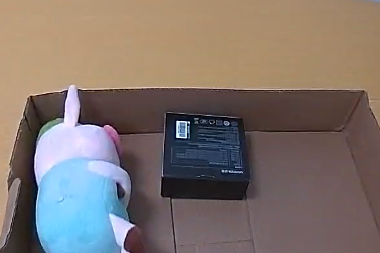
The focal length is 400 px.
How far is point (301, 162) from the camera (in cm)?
52.7
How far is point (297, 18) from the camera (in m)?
0.779
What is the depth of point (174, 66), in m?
0.620
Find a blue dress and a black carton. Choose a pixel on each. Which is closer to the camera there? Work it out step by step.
Blue dress: at (80, 187), depth: about 33.8 cm
Black carton: at (204, 154), depth: about 45.2 cm
Depths: 33.8 < 45.2
Closer to the camera: blue dress
